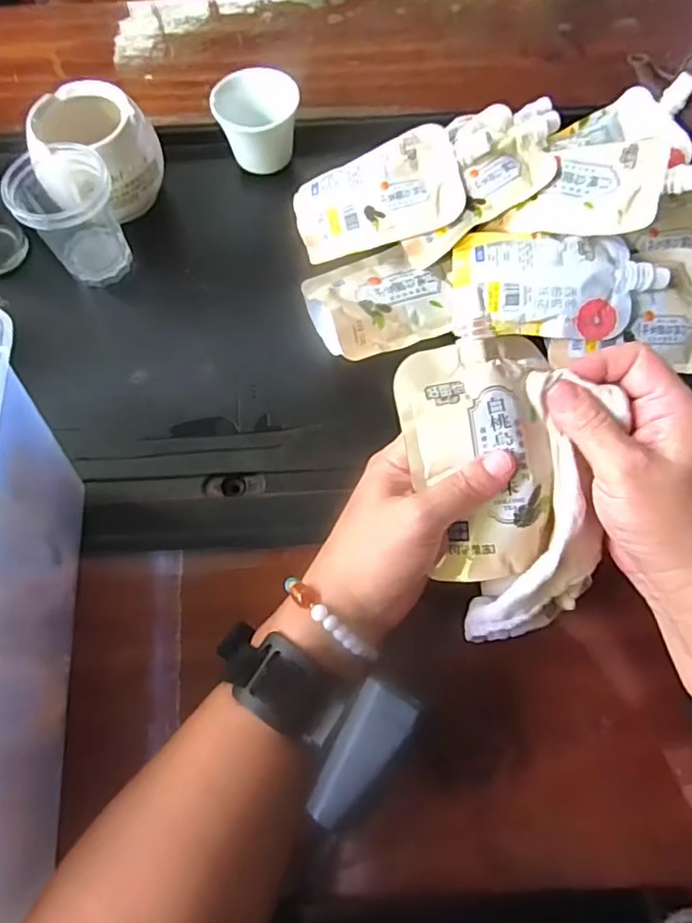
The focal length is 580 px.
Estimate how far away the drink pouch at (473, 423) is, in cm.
30.9
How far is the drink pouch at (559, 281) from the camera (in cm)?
42.4
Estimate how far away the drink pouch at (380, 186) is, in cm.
44.8
